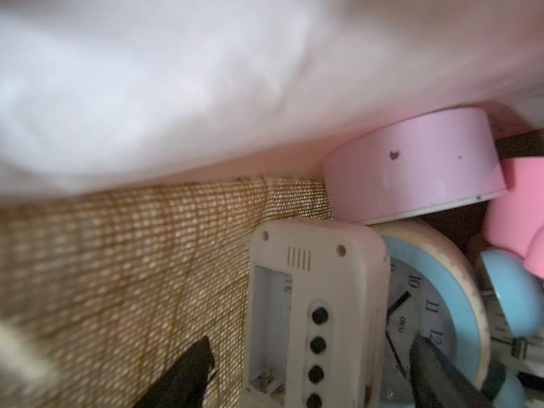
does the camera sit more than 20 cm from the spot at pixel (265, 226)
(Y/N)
N
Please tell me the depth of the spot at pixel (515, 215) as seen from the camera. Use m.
0.096 m
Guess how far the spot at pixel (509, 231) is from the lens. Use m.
0.097 m
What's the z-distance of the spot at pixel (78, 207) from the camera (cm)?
6.7 cm
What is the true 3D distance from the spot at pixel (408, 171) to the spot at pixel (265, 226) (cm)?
5.8 cm
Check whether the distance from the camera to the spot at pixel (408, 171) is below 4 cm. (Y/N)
N
